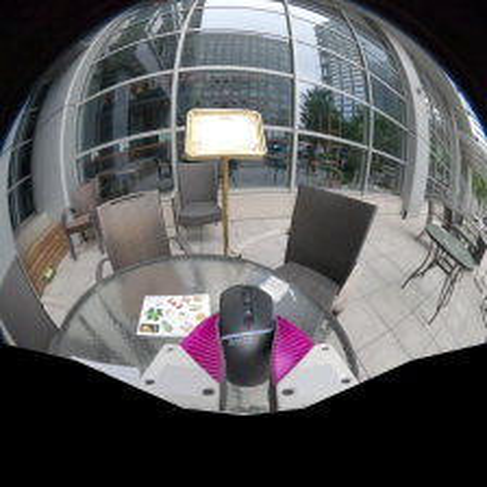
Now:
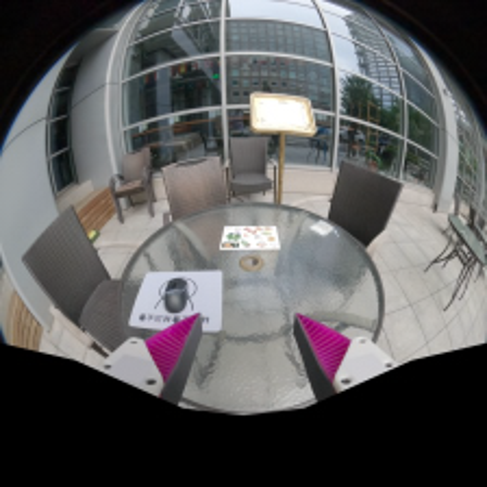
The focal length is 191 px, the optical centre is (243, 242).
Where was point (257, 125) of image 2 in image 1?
[193, 149]
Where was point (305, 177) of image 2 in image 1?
[261, 201]
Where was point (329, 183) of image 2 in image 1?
[287, 206]
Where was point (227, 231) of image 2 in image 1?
[147, 305]
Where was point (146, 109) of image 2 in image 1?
[101, 134]
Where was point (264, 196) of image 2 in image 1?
[216, 227]
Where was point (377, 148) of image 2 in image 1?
[338, 161]
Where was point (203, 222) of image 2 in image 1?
[123, 288]
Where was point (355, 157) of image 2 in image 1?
[315, 173]
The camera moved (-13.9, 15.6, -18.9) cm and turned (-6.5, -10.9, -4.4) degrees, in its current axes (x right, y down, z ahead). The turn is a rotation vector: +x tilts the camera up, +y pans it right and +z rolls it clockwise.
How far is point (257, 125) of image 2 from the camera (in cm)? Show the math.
Match in image 1: (193, 149)
Lens distortion: too large to triangulate
Estimated depth ≈ 102.6 cm
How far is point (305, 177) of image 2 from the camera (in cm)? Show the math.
Match in image 1: (261, 201)
Lens distortion: too large to triangulate
Estimated depth ≈ 293.6 cm
